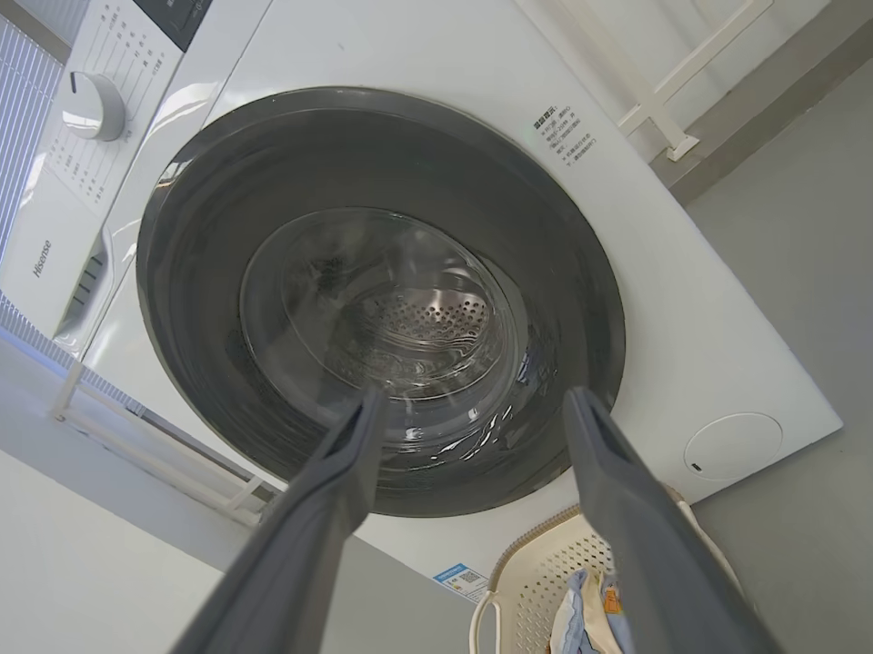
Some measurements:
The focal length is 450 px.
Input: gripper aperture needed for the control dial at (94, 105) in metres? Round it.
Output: 0.05 m
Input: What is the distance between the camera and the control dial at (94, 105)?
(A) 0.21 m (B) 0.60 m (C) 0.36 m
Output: C
